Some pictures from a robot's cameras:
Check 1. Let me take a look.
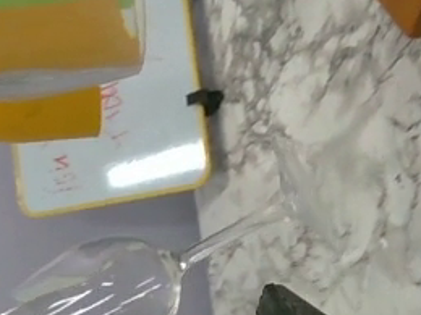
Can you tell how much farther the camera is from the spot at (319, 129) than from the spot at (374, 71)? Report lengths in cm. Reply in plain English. About 8.1 centimetres.
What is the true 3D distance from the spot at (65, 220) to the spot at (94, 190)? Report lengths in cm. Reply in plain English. That's roughly 14.7 centimetres.
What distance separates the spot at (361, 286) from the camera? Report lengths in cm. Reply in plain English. About 45.1 centimetres.
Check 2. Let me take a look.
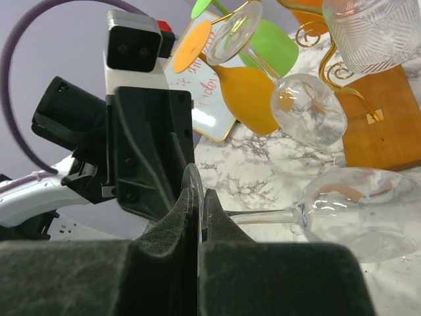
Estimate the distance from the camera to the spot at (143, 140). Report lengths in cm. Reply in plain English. It's 19.4 centimetres away.
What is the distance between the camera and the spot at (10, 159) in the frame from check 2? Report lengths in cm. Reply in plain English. The depth is 66.7 centimetres.
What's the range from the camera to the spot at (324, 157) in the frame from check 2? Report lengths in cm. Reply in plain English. Maybe 51.0 centimetres.
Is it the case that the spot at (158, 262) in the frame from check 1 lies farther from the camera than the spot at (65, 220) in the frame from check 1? nope
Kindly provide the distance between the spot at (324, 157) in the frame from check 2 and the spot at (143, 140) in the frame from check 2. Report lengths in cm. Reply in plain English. Around 41.8 centimetres, point to point.
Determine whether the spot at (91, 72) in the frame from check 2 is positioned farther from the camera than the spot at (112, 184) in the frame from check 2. yep
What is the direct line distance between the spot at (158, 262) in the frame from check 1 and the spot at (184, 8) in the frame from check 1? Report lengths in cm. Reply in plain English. About 47.6 centimetres, straight-line.
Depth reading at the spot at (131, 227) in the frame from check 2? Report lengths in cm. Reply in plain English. Maybe 90.0 centimetres.
